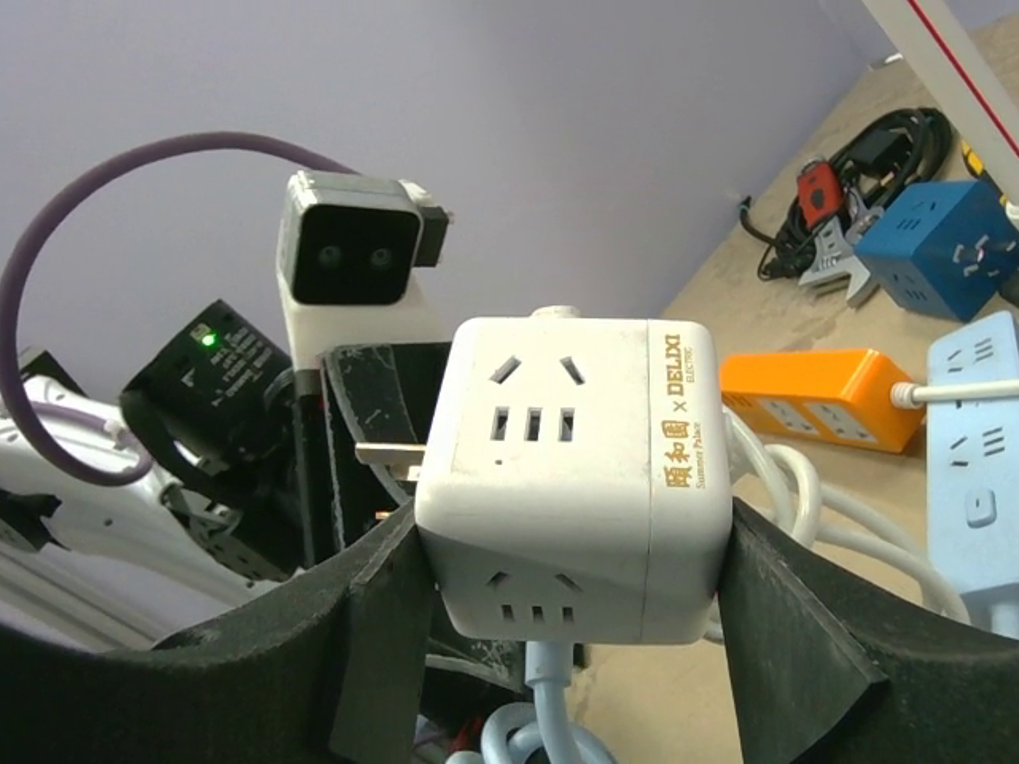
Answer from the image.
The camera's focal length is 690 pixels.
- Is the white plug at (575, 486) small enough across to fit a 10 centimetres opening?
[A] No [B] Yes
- B
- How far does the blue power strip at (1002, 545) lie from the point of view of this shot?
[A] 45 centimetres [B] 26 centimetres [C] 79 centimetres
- B
